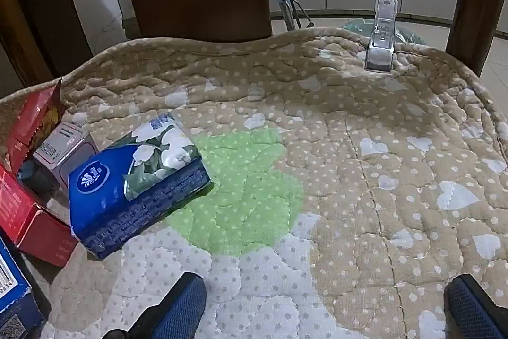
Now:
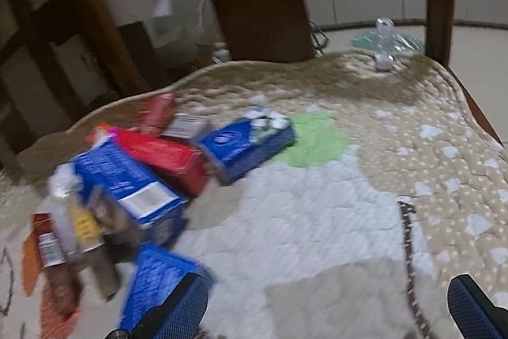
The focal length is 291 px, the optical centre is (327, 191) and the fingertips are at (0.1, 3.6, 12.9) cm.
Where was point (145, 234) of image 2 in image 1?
out of view
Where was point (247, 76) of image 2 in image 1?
[165, 62]
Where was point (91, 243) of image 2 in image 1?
out of view
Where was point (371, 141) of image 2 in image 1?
[345, 208]
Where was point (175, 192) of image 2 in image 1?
[18, 273]
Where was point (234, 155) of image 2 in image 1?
[97, 215]
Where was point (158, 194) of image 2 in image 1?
out of view
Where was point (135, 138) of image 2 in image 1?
out of view
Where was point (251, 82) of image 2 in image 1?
[170, 70]
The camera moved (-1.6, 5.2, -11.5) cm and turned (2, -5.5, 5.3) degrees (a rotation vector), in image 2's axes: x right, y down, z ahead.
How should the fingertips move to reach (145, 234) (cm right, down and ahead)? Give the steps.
In image 1: out of view, so can't triangulate
Estimated depth ≈ 16.0 cm
Right of the camera ≈ -11.7 cm
Down from the camera ≈ 2.8 cm
Offset = (right, down, depth) − fingertips = (-11.7, 2.8, 16.0) − (0.1, 3.6, 12.9) = (-11.8, -0.8, 3.1) cm
Between the fingers? no
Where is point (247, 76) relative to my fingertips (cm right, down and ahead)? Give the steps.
In image 1: (165, 62)
Lens distortion: too large to triangulate
Estimated depth ≈ 29.1 cm
Right of the camera ≈ -8.7 cm
Down from the camera ≈ -12.5 cm
Offset = (right, down, depth) − fingertips = (-8.7, -12.5, 29.1) − (0.1, 3.6, 12.9) = (-8.8, -16.1, 16.2) cm
Between the fingers? no
